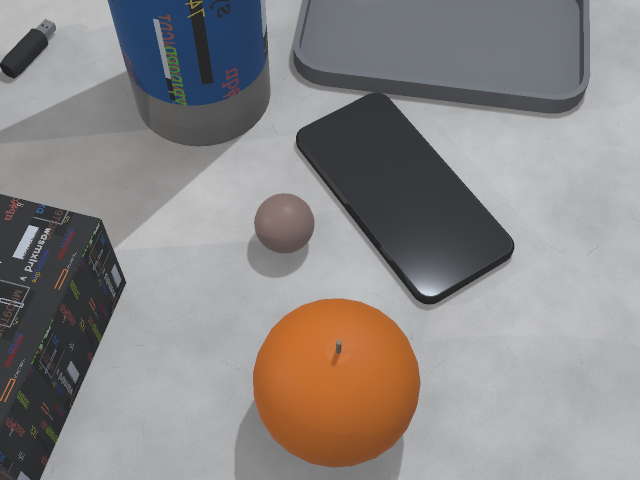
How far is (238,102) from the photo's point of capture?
0.520 meters

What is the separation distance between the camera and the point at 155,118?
1.743 feet

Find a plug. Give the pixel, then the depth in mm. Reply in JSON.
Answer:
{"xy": [27, 49], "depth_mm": 566}

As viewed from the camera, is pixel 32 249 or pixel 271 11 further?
pixel 271 11

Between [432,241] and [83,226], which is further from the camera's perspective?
[432,241]

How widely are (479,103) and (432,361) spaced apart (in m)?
0.183

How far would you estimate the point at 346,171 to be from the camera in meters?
0.524

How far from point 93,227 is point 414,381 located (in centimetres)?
17.5

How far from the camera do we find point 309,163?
0.537 meters

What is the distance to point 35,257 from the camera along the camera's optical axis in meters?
0.421

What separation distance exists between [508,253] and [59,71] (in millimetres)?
314

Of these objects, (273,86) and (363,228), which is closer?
(363,228)

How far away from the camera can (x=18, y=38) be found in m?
0.587

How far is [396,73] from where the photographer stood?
0.570m

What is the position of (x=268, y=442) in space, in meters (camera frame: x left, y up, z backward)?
(0.027, -0.105, -0.447)

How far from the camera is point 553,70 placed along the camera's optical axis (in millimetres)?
573

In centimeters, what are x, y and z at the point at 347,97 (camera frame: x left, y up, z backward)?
(-1.8, 9.3, -56.4)

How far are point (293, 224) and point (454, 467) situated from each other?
15.4 cm
